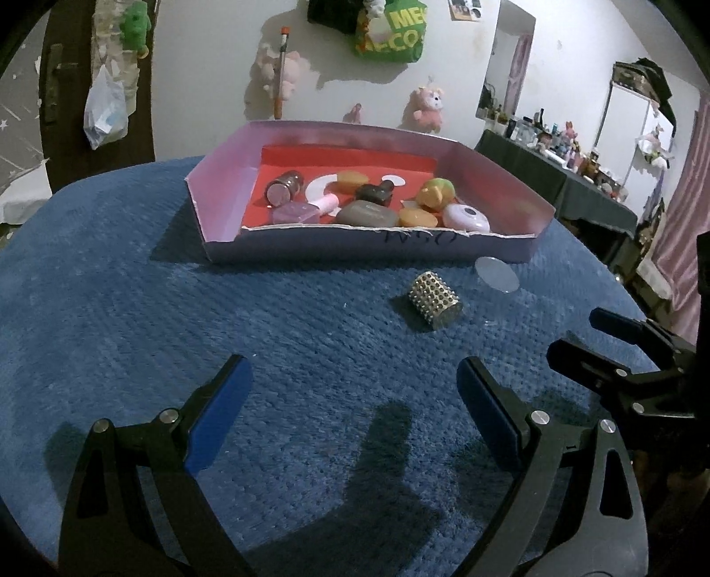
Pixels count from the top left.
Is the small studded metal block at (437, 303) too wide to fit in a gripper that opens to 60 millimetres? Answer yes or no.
No.
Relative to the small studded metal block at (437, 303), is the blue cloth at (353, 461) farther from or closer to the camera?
Closer.
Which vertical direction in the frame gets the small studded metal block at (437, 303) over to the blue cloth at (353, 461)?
Down.
